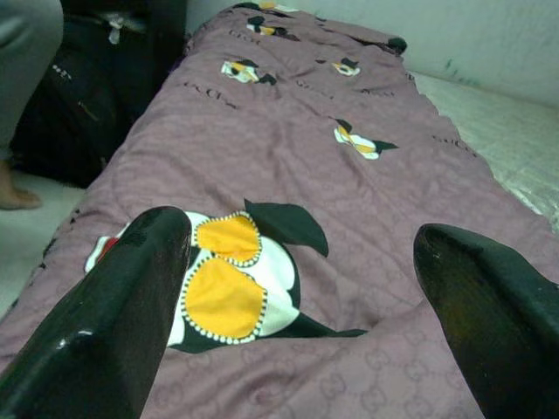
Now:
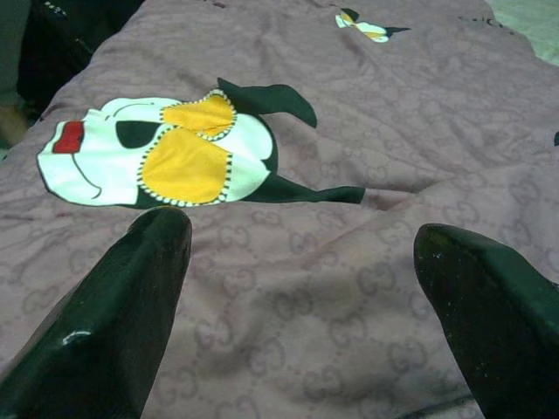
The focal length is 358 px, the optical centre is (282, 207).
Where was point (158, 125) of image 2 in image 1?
[197, 251]
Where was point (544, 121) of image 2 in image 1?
hidden
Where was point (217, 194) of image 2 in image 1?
[252, 328]
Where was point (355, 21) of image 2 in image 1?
[349, 133]
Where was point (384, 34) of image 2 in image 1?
[374, 150]
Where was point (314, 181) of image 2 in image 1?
[334, 316]
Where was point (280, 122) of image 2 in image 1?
[303, 255]
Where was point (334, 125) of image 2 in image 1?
[342, 251]
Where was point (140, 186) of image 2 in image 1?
[184, 317]
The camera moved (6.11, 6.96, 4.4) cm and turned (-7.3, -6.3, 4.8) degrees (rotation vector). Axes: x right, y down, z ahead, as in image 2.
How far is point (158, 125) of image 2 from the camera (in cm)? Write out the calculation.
Same point in image 1: (197, 251)
Lens distortion: small
Without the rotation = (197, 251) rotated by (7.3, 6.3, -4.8) degrees = (240, 210)
Parallax in y = 210 - 125 = 85 px
Pixels from centre = 210 - 207 = 3 px
Depth = (focal length · move down - pixels from centre · move ahead) / parallax = (358 · 6.96 - 3 · 4.4) / 85 = (2491.68 - 13.2) / 85 = 2478.48 / 85 = 29.2 cm
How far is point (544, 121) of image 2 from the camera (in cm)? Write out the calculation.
Same point in image 1: hidden, so can't triangulate
Estimated depth ≈ 36.6 cm
